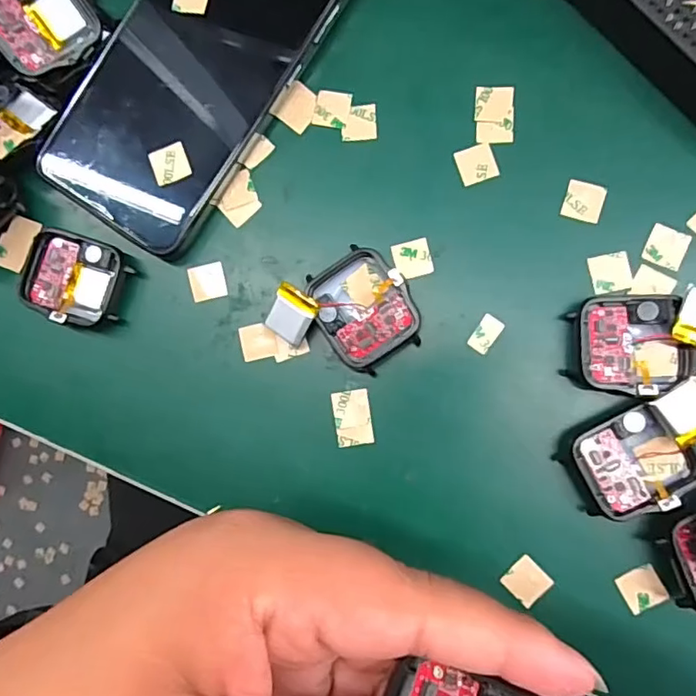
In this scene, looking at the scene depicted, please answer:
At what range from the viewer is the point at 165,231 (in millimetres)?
238

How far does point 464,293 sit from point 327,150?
0.284 ft

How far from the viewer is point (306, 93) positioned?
242 mm

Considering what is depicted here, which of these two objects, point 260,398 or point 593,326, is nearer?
point 593,326

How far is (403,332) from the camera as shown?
8.83 inches

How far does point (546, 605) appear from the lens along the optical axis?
221mm

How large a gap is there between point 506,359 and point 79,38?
0.762 ft

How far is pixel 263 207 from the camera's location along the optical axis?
0.796 ft

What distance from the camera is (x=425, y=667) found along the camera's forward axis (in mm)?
134

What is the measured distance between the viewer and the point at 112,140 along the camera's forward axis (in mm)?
241

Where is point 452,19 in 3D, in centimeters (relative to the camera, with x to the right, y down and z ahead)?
(4.5, -14.1, 23.6)

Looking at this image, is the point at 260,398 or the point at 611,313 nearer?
the point at 611,313

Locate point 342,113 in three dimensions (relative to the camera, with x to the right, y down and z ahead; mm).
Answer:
(-2, -102, 241)

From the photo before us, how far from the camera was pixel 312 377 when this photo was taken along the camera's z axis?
0.777ft

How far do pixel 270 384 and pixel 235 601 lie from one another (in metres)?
0.130

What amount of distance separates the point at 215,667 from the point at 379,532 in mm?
122

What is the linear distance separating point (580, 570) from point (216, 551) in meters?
0.164

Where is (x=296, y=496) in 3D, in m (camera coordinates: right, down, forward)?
(-0.022, 0.063, 0.232)

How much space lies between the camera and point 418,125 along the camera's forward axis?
237 millimetres

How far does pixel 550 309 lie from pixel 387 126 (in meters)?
0.105
